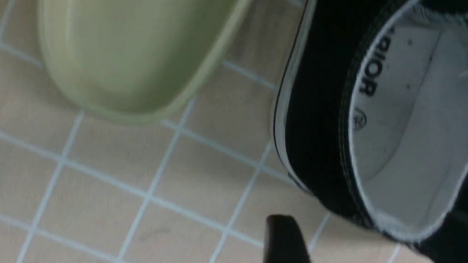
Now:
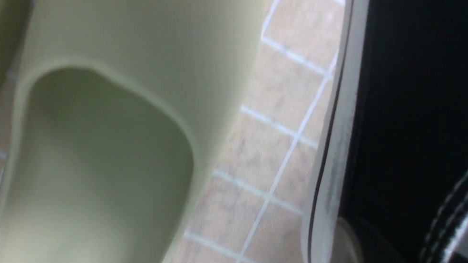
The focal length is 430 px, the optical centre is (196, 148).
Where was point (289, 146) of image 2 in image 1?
out of view
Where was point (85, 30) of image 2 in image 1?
out of view
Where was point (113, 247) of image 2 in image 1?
out of view
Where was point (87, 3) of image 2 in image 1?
out of view
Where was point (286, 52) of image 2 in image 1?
out of view
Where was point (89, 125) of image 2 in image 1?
out of view
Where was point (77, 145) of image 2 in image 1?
out of view
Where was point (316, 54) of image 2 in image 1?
out of view
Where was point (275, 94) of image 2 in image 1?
out of view
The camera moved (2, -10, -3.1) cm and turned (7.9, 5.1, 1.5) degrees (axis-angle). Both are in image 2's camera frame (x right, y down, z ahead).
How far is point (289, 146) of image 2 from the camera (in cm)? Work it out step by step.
Match in image 1: out of view, so can't triangulate
Depth by eye ≈ 26.2 cm
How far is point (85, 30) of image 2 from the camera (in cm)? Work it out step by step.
Match in image 1: out of view, so can't triangulate
Depth by eye ≈ 16.0 cm
